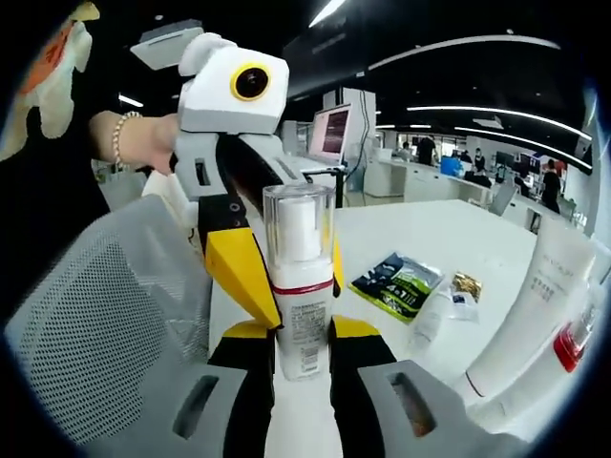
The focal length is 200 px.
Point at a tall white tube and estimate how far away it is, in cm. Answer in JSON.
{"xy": [298, 210], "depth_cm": 7.1}
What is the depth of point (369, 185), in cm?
366.0
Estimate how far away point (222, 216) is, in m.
0.09
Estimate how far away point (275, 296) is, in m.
0.08
